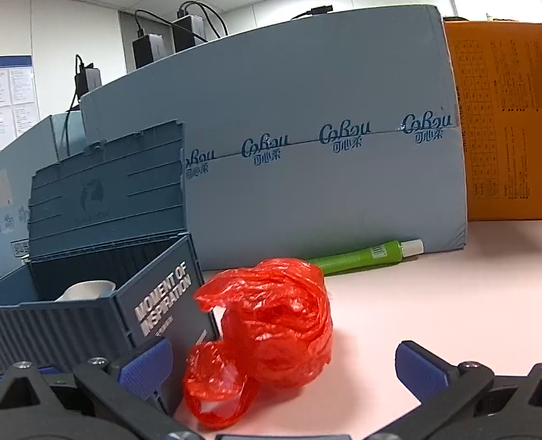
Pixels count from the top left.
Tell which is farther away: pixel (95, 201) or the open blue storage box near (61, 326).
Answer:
pixel (95, 201)
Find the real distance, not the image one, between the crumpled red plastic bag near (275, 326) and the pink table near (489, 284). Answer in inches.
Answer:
8.4
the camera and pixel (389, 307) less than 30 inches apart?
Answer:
yes
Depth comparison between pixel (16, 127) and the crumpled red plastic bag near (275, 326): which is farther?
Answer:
pixel (16, 127)
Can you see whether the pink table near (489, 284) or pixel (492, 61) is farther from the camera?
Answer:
pixel (492, 61)
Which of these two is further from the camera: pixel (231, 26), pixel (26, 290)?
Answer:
pixel (231, 26)
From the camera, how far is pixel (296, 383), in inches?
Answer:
6.9
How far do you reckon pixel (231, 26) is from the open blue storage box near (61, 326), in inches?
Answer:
174.5
